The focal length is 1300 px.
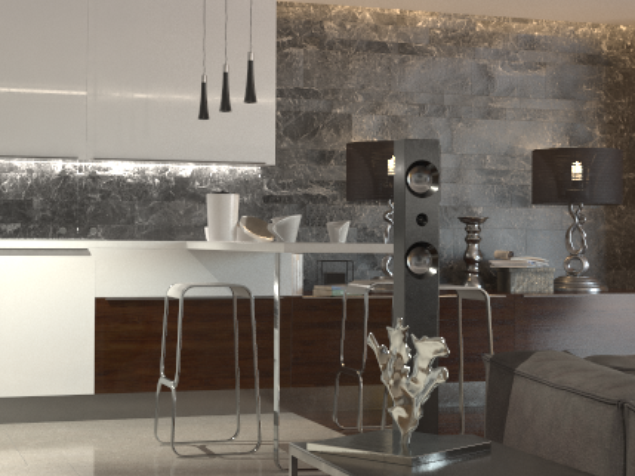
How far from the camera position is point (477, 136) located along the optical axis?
8728mm

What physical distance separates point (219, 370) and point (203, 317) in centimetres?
32

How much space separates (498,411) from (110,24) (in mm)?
4670

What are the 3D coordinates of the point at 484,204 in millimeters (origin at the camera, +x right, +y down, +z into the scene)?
(1126, -224, 8745)

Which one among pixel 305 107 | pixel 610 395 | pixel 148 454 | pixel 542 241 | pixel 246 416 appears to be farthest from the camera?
pixel 542 241

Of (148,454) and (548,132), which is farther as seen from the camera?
(548,132)

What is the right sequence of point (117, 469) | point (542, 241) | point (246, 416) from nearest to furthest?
point (117, 469)
point (246, 416)
point (542, 241)

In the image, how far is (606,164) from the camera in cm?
834

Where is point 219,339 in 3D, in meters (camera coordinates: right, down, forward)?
(-0.56, 0.58, 7.44)

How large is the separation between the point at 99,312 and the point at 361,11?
2711 millimetres

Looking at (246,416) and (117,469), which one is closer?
(117,469)

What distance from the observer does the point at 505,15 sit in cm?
854

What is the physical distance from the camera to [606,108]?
9040 millimetres

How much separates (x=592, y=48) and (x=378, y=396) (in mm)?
3010

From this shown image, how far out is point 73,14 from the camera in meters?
7.52

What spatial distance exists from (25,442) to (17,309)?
90cm

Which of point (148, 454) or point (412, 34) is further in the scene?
point (412, 34)

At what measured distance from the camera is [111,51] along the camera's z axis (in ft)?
24.9

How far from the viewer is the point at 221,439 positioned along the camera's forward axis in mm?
6580

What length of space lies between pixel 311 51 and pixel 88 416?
2.75 m

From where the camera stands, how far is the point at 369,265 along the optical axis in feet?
27.8

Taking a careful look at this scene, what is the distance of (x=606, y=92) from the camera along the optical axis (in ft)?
29.7

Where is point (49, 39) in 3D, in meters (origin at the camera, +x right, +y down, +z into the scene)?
(-1.53, -1.14, 7.48)
